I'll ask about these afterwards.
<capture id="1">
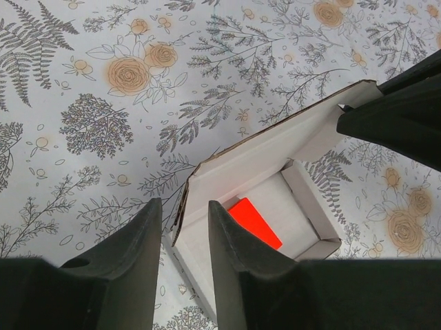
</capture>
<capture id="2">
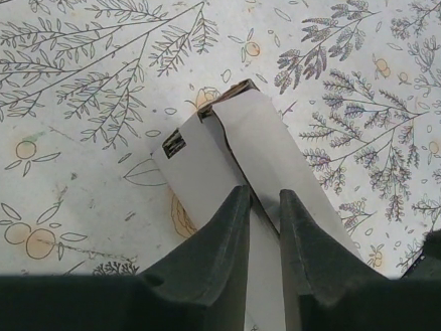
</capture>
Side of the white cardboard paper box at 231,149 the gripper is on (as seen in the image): right
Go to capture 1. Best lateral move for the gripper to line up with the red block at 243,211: right.
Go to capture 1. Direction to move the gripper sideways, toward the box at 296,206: right.
